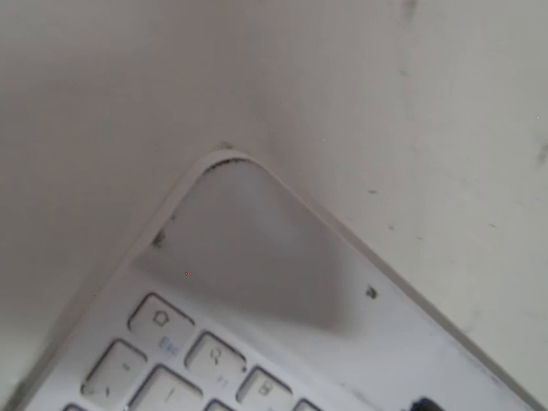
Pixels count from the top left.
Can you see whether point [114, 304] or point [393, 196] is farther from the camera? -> point [393, 196]
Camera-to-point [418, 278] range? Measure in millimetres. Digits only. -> 118
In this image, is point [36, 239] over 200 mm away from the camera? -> No.
